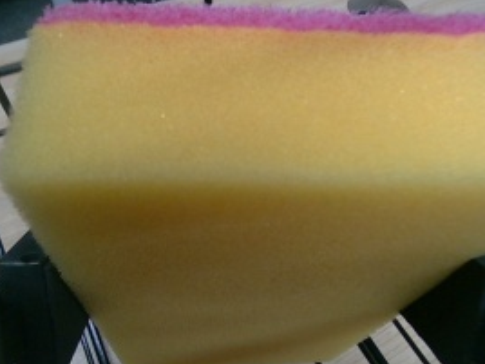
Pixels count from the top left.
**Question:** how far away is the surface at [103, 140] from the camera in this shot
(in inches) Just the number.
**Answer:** 1.5

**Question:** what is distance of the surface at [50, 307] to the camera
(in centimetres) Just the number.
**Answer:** 6.4

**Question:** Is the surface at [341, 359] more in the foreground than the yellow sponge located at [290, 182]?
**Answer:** no

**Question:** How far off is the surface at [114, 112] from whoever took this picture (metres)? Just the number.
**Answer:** 0.038

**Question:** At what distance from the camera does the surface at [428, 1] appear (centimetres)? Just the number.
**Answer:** 34.6

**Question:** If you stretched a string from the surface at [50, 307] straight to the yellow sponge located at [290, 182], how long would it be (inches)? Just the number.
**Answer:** 2.0

